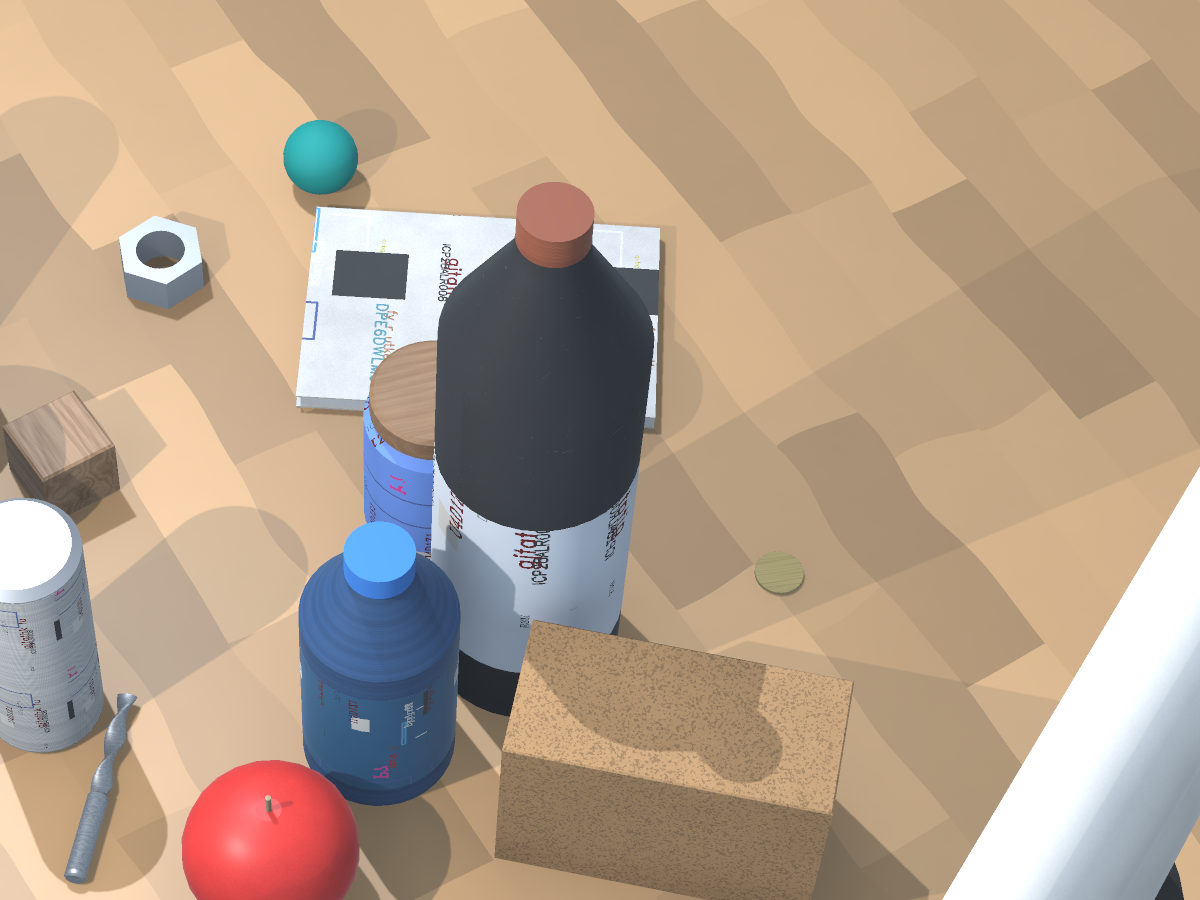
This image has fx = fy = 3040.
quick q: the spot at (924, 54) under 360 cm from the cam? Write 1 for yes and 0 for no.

1

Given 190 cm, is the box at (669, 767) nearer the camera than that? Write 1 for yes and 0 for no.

1

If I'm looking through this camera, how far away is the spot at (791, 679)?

Somewhere near 130 cm.

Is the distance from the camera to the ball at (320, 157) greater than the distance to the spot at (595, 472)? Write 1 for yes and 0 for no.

1

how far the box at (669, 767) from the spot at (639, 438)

They're about 14 cm apart.

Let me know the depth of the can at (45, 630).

The can at (45, 630) sits about 128 cm away.

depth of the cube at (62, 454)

The depth is 142 cm.

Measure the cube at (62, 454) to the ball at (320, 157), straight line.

Approximately 22 cm.

